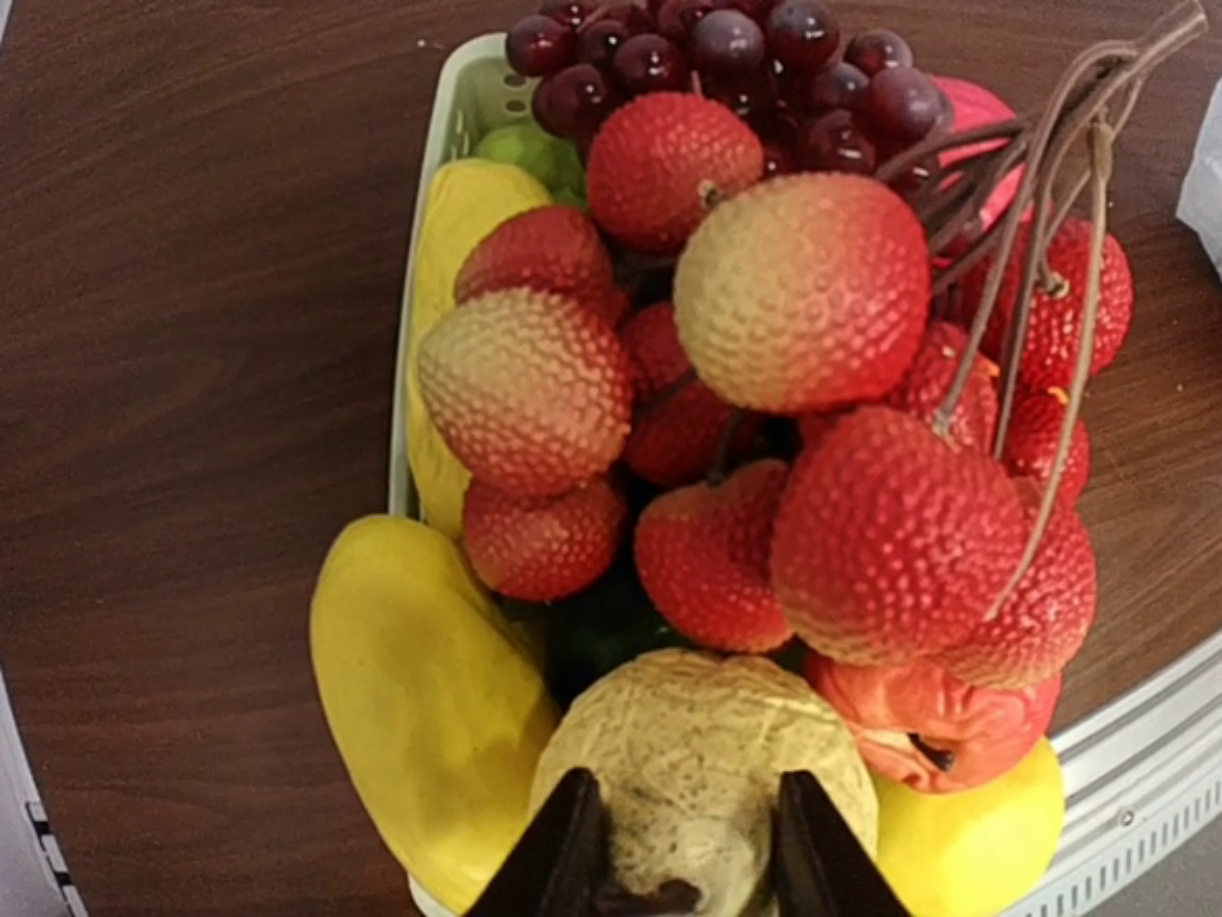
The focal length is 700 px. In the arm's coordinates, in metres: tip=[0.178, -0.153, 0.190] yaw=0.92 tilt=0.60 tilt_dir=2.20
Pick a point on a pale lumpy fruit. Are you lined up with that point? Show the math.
Pale lumpy fruit: at (699, 751)
Where the gripper would land, going straight down: (691, 801)
Error right in the image ≈ 0.000 m
Error up in the image ≈ 0.008 m
Image right, in the arm's axes = (cos(yaw), sin(yaw)) = (cos(0.92), sin(0.92)) = (0.606, 0.796)
Image up, in the arm's axes = (-sin(yaw), cos(yaw)) = (-0.796, 0.606)
Move = error right × image right + error up × image up = 0.000 × (0.606, 0.796) + 0.008 × (-0.796, 0.606) = (-0.006, 0.005) m
Target = tip + move = (0.178, -0.153) + (-0.006, 0.005) = (0.172, -0.148) m
Distance to move = √((-0.006)² + 0.005²) = 0.008 m
Lined up (within 0.02 m)? 0.008 < 0.02, so yes
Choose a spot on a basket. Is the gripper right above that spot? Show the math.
Basket: at (466, 90)
Where the gripper would land, going straight down: (691, 801)
Error right in the image ≈ -0.058 m
Error up in the image ≈ 0.188 m
Image right, in the arm's axes = (cos(yaw), sin(yaw)) = (cos(0.92), sin(0.92)) = (0.606, 0.796)
Image up, in the arm's axes = (-sin(yaw), cos(yaw)) = (-0.796, 0.606)
Move = error right × image right + error up × image up = -0.058 × (0.606, 0.796) + 0.188 × (-0.796, 0.606) = (-0.185, 0.068) m
Target = tip + move = (0.178, -0.153) + (-0.185, 0.068) = (-0.007, -0.085) m
Distance to move = √((-0.185)² + 0.068²) = 0.197 m
Lined up (within 0.02 m)? 0.197 ≥ 0.02, so no
